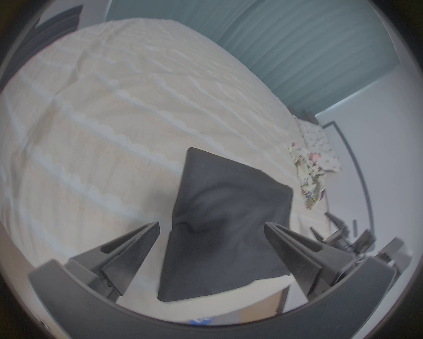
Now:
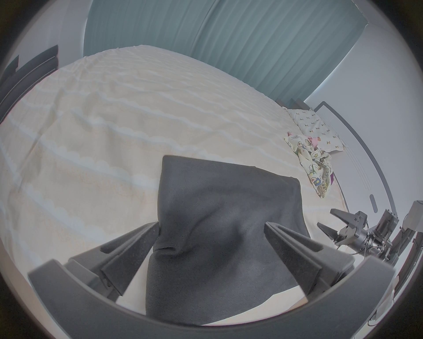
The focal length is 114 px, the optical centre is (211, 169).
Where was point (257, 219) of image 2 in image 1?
[256, 215]
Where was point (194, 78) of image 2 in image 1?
[218, 69]
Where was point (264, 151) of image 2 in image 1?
[269, 156]
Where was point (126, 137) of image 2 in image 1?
[151, 116]
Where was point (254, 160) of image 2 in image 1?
[259, 163]
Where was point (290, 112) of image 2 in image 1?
[299, 122]
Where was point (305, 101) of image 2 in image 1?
[315, 116]
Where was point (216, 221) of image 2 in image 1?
[224, 210]
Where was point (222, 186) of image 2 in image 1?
[233, 181]
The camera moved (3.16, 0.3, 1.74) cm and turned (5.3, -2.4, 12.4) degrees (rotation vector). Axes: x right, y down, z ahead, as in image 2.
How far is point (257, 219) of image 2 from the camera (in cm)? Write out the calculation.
Match in image 1: (256, 215)
Lens distortion: too large to triangulate
Depth ≈ 15.2 cm
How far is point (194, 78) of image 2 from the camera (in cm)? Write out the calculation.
Match in image 1: (218, 69)
Lens distortion: too large to triangulate
Depth ≈ 40.6 cm
